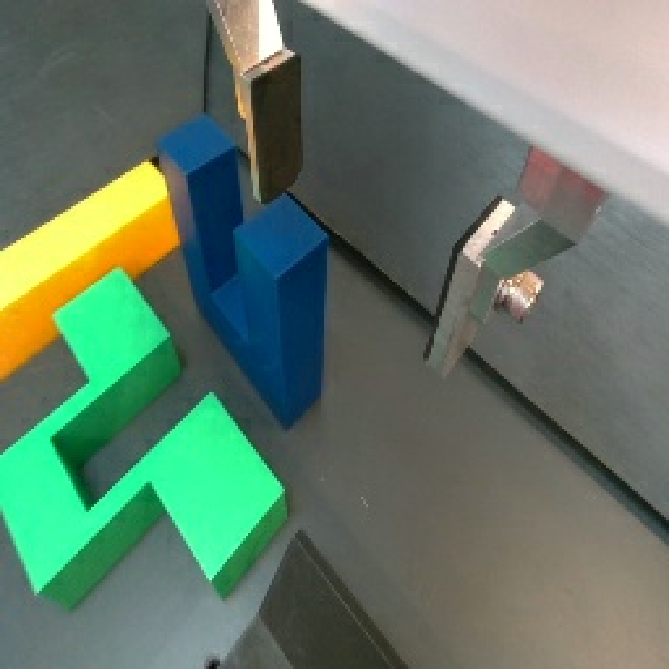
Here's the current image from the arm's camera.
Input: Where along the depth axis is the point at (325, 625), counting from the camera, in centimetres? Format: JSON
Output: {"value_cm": 17.5}
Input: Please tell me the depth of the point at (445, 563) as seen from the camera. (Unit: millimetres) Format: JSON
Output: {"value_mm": 214}
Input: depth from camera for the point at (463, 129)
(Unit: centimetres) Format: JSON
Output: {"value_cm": 27.1}
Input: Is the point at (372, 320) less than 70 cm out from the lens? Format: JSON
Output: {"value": true}
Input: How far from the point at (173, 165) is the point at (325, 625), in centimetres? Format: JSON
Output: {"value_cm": 17.7}
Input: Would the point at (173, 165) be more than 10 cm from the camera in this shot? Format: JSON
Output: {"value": true}
